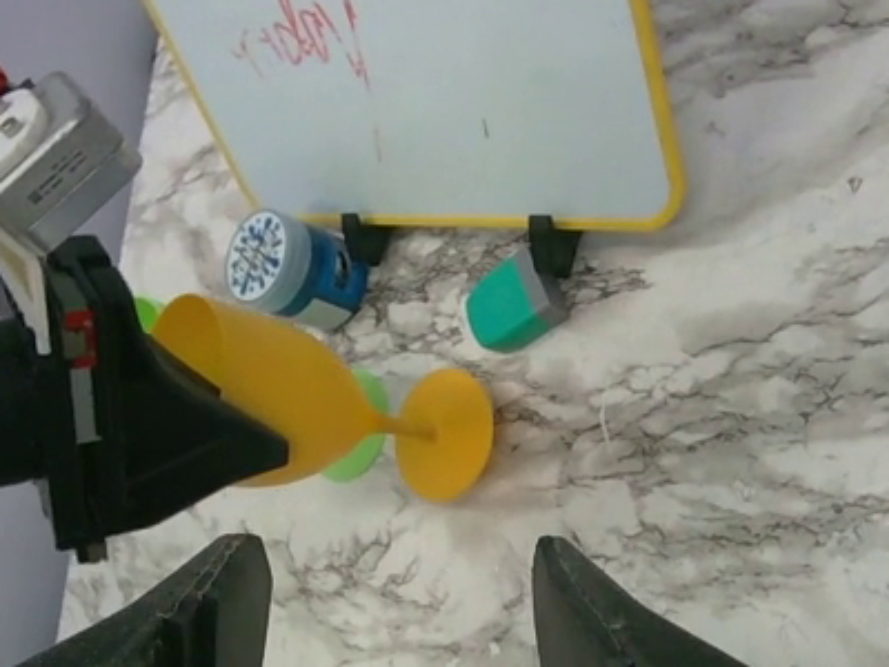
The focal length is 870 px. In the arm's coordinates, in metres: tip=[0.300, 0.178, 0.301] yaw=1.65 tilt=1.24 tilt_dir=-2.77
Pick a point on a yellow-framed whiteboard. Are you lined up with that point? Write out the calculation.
Yellow-framed whiteboard: at (390, 63)
Where the gripper would land if lowered vertically: (865, 629)
Offset right in the picture ≈ -0.163 m
Offset up in the picture ≈ 0.294 m
Picture right, in the arm's axes = (cos(yaw), sin(yaw)) = (cos(1.65), sin(1.65)) = (-0.079, 0.997)
Picture up, in the arm's axes = (-sin(yaw), cos(yaw)) = (-0.997, -0.079)
Move = offset right * picture right + offset up * picture up = -0.163 * (-0.079, 0.997) + 0.294 * (-0.997, -0.079) = (-0.280, -0.186) m
Target = tip + move = (0.300, 0.178) + (-0.280, -0.186) = (0.020, -0.008) m
Distance to move = sqrt((-0.280)^2 + (-0.186)^2) = 0.336 m
Lined up (within 0.02 m)? 0.336 >= 0.02, so no
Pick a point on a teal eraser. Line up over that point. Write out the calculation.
Teal eraser: at (514, 305)
Where the gripper would land if lowered vertically: (865, 629)
Offset right in the picture ≈ -0.148 m
Offset up in the picture ≈ 0.179 m
Picture right, in the arm's axes = (cos(yaw), sin(yaw)) = (cos(1.65), sin(1.65)) = (-0.079, 0.997)
Picture up, in the arm's axes = (-sin(yaw), cos(yaw)) = (-0.997, -0.079)
Move = offset right * picture right + offset up * picture up = -0.148 * (-0.079, 0.997) + 0.179 * (-0.997, -0.079) = (-0.167, -0.162) m
Target = tip + move = (0.300, 0.178) + (-0.167, -0.162) = (0.133, 0.016) m
Distance to move = sqrt((-0.167)^2 + (-0.162)^2) = 0.233 m
Lined up before moving (within 0.02 m)? 0.233 >= 0.02, so no
